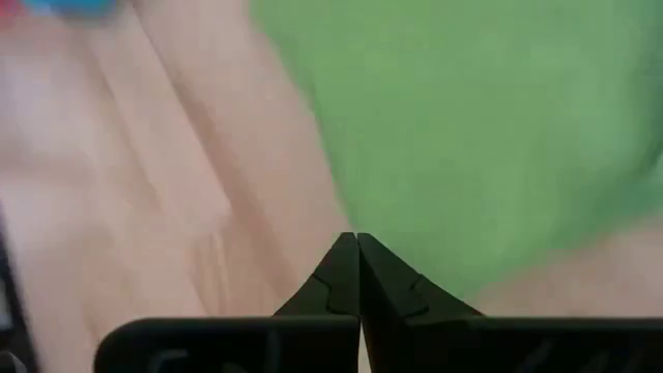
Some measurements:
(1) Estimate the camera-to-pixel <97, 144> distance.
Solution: 25.0 cm.
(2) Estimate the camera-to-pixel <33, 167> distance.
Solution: 27.4 cm.
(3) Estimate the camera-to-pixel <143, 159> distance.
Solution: 23.0 cm.
